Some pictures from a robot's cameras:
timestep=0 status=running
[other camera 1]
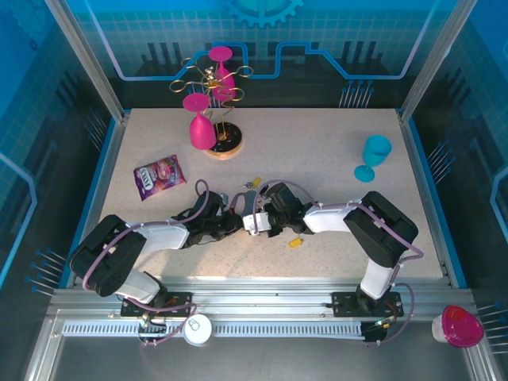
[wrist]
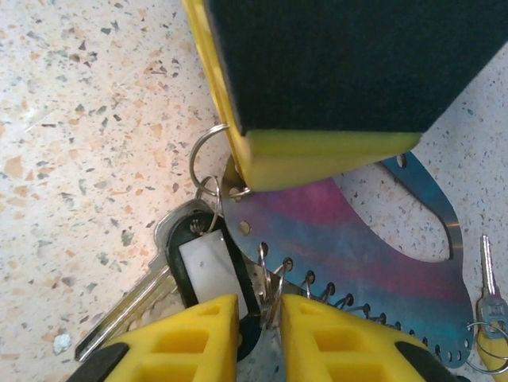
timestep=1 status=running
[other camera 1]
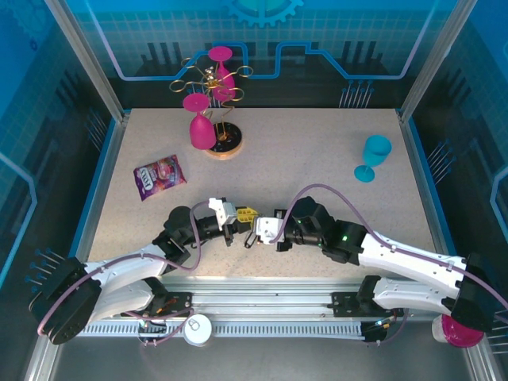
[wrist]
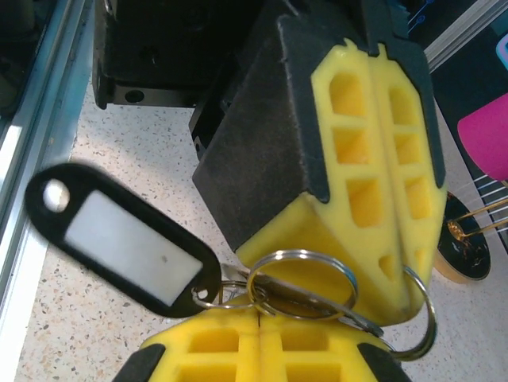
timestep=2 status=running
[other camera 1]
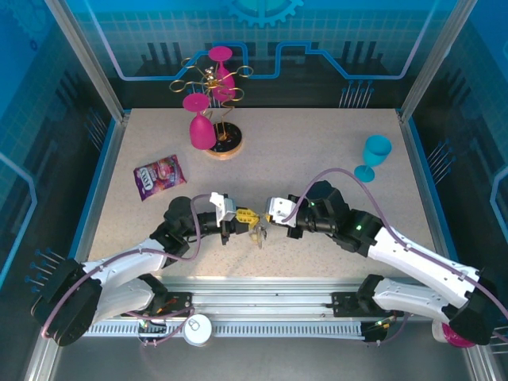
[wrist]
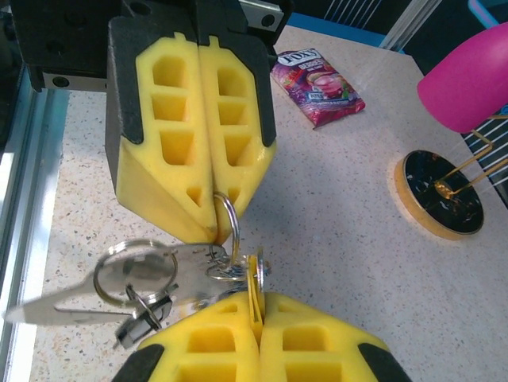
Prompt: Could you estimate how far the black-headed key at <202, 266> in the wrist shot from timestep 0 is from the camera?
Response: About 0.095 metres.

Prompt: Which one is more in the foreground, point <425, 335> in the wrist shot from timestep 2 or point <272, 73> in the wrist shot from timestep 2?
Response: Going with point <425, 335> in the wrist shot from timestep 2.

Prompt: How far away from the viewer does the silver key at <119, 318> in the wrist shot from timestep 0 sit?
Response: I'd say 0.085 metres.

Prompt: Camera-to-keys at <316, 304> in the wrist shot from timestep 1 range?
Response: I'd say 0.071 metres.

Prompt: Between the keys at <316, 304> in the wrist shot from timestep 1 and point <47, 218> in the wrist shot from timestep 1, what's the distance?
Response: I get 0.066 metres.

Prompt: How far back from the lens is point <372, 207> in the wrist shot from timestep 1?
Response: Somewhere near 0.069 metres.

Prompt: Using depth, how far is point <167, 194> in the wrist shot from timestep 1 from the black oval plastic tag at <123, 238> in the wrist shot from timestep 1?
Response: Just about 0.236 metres.

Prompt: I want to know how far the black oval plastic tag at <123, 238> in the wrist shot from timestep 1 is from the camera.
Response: I'd say 0.077 metres.

